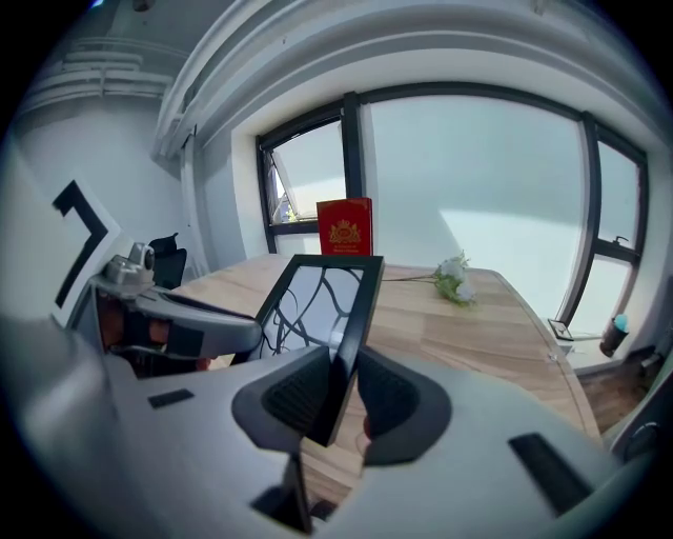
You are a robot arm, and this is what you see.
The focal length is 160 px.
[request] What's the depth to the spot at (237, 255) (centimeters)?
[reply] 130.6
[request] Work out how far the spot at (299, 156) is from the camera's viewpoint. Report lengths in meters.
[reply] 1.159
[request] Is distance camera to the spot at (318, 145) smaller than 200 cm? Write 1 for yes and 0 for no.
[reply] 1
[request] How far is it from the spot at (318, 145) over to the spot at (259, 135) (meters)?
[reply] 0.619
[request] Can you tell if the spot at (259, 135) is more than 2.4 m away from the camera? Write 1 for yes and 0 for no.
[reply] 0
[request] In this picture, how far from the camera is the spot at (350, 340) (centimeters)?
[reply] 11.4
